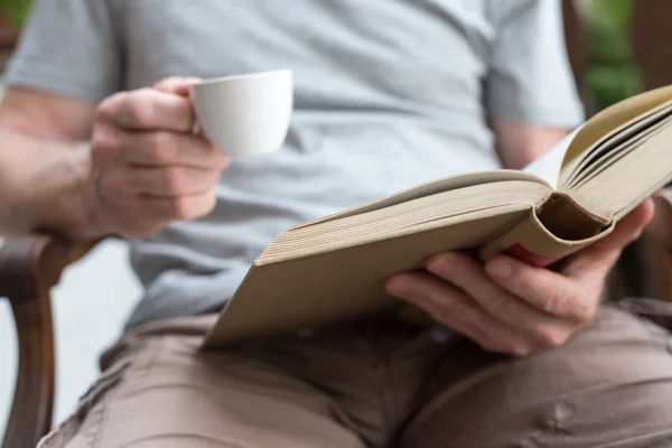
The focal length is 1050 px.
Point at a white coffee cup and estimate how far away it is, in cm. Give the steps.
Pixel: (244, 111)
Endpoints: (196, 118), (292, 105)
Apparent span = √((292 - 196)² + (118 - 105)²) = 97 px
True span ≈ 6.4 cm
Depth = focal length · true span / apparent span = 1050 · 6.4 / 97 = 69.3 cm
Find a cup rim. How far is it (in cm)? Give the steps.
Pixel: (242, 76)
Endpoints: (192, 84), (290, 71)
Apparent span = √((290 - 192)² + (84 - 71)²) = 99 px
True span ≈ 6.4 cm
Depth = focal length · true span / apparent span = 1050 · 6.4 / 99 = 67.9 cm
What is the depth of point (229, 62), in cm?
88.6
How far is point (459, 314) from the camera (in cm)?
72.3
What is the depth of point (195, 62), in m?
0.884
